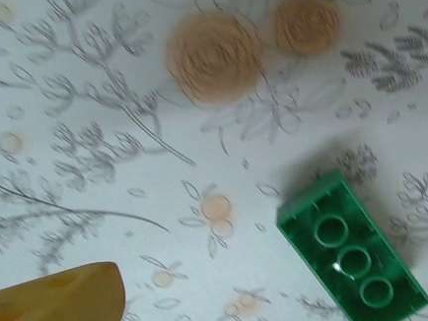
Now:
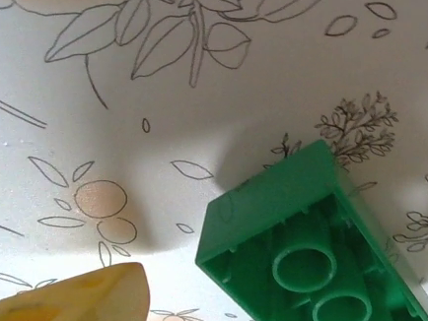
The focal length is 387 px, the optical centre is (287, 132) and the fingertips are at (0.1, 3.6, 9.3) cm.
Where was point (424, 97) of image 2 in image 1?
[389, 148]
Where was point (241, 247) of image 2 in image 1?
[298, 217]
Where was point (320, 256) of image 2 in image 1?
[338, 224]
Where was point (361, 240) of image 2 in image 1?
[361, 221]
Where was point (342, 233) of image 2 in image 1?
[351, 218]
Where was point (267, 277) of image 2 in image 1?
[311, 240]
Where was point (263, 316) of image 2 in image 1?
[309, 260]
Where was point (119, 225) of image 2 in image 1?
[224, 225]
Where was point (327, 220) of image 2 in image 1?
[342, 210]
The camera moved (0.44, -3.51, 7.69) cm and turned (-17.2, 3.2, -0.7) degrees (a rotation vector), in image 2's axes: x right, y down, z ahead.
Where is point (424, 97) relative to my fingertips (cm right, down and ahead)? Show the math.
Match in image 1: (389, 148)
Lens distortion: small
Corrected for the turn = (389, 148) rotated by (17.2, -3.2, 0.7) degrees = (370, 31)
Shift in y = 31 - 97 = -66 px
Pixels from centre = 31 - 132 = -101 px
Depth = (focal length * move down - pixels from centre * move ahead) / shift = (387 * (-3.51) - (-101) * 7.69) / (-66) = (-1358.37 - (-776.69)) / (-66) = -581.68 / (-66) = 8.8 cm
Right of the camera = (x - centre x) * depth / focal length = (424 - 287) * 8.8 / 387 = 3.1 cm
Down from the camera = (y - centre y) * depth / focal length = (97 - 132) * 8.8 / 387 = -0.8 cm
Offset = (right, down, depth) - fingertips = (3.1, -0.8, 8.8) - (0.1, 3.6, 9.3) = (3.0, -4.4, -0.5) cm
Between the fingers? no
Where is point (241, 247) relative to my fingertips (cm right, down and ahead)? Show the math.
Match in image 1: (298, 217)
Lens distortion: small
Corrected for the turn = (298, 217) rotated by (17.2, -3.2, 0.7) degrees = (276, 99)
Shift in y = 99 - 247 = -148 px
Pixels from centre = 99 - 132 = -33 px
Depth = (focal length * move down - pixels from centre * move ahead) / shift = (387 * (-3.51) - (-33) * 7.69) / (-148) = (-1358.37 - (-253.77)) / (-148) = -1104.6 / (-148) = 7.5 cm
Right of the camera = (x - centre x) * depth / focal length = (241 - 287) * 7.5 / 387 = -0.9 cm
Down from the camera = (y - centre y) * depth / focal length = (247 - 132) * 7.5 / 387 = 2.2 cm
Offset = (right, down, depth) - fingertips = (-0.9, 2.2, 7.5) - (0.1, 3.6, 9.3) = (-1.0, -1.4, -1.8) cm
Between the fingers? no
